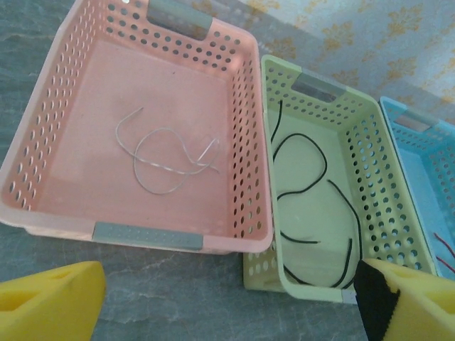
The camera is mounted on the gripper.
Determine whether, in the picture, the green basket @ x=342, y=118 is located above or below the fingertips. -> above
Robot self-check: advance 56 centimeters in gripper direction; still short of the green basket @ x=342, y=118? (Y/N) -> N
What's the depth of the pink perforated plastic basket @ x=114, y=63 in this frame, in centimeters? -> 36.2 centimeters
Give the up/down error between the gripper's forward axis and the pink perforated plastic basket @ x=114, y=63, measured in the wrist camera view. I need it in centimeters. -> up 4.1 centimeters
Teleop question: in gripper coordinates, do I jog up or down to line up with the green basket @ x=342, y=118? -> down
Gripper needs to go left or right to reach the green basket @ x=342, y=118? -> right
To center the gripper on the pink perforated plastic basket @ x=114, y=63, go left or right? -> left
